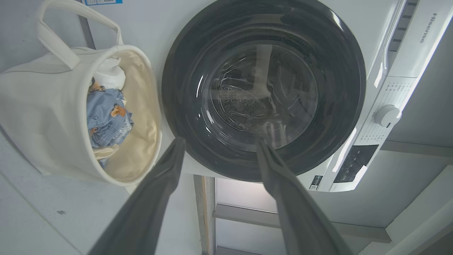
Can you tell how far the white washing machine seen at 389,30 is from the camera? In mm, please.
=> 326 mm
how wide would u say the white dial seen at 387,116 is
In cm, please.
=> 5.4 cm
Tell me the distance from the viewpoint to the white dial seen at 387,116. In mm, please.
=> 414 mm
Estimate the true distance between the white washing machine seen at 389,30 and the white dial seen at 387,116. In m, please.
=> 0.204 m
